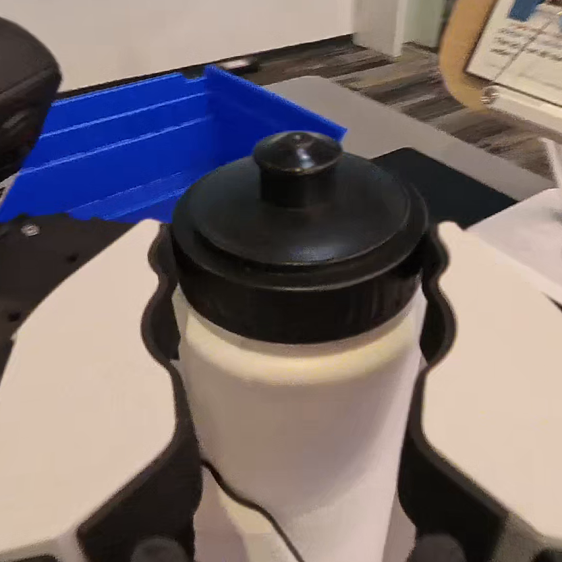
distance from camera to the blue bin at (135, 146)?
Somewhere near 0.531 m.
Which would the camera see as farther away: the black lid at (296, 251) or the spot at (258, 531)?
I think the spot at (258, 531).
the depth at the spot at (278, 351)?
That's 0.125 m.
